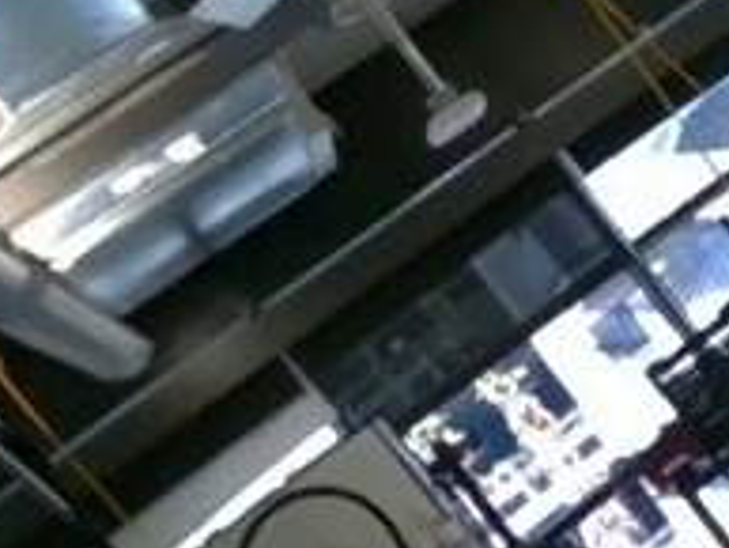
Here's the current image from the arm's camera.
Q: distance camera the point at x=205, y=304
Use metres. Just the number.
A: 4.99
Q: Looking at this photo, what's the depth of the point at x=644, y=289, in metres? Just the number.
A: 4.73
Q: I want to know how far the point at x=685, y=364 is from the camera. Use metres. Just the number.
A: 4.47
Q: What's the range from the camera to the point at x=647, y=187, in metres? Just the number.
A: 4.80
